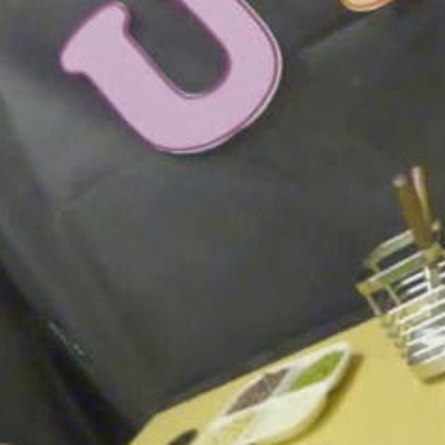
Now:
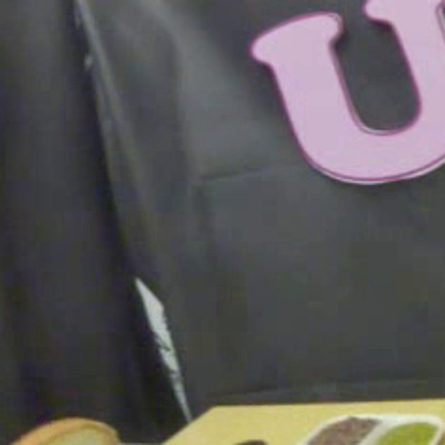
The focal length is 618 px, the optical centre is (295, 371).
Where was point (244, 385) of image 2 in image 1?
[177, 383]
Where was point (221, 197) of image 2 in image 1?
[85, 210]
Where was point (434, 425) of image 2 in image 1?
[341, 351]
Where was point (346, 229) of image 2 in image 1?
[211, 197]
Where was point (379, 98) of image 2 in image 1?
[190, 62]
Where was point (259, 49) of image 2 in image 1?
[67, 61]
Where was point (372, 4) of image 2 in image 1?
out of view
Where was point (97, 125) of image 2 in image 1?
out of view
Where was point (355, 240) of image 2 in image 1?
[220, 205]
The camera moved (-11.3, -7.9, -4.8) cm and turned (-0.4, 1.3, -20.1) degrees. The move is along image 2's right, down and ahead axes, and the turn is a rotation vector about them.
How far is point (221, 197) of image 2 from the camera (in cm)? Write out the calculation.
Match in image 1: (85, 210)
Lens distortion: too large to triangulate
Depth by eye ≈ 95.6 cm
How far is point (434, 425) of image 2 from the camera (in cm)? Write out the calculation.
Match in image 1: (341, 351)
Lens distortion: too large to triangulate
Depth by eye ≈ 68.0 cm
